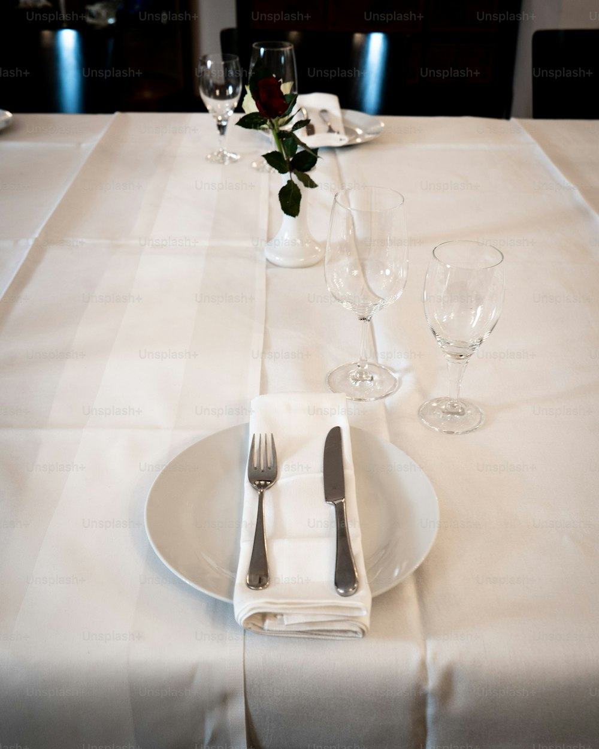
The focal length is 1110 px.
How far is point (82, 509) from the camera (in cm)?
105.5
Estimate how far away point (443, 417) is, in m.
1.184
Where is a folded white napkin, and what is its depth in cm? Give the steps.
Position in the image: (301, 526)
Opposite edges: (299, 393), (303, 636)
Size in pixels = sqrt((303 - 299)^2 + (636 - 393)^2) = 243 px
Real size: about 21.3 cm
Distance = focal length * real size / size in pixels = 1110 * 21.3 / 243 = 97.3 cm
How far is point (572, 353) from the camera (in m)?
1.311
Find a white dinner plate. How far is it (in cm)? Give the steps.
Position in the image: (219, 496)
Opposite edges: (145, 512), (437, 509)
Size in pixels = sqrt((437 - 145)^2 + (512 - 509)^2) = 292 px
Real size: about 26.9 cm
Distance = focal length * real size / size in pixels = 1110 * 26.9 / 292 = 102.3 cm
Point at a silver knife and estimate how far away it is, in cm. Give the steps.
Position in the image: (341, 518)
Opposite edges: (330, 431), (347, 594)
Size in pixels = sqrt((347 - 330)^2 + (594 - 431)^2) = 164 px
Real size: about 14.9 cm
Distance = focal length * real size / size in pixels = 1110 * 14.9 / 164 = 100.8 cm
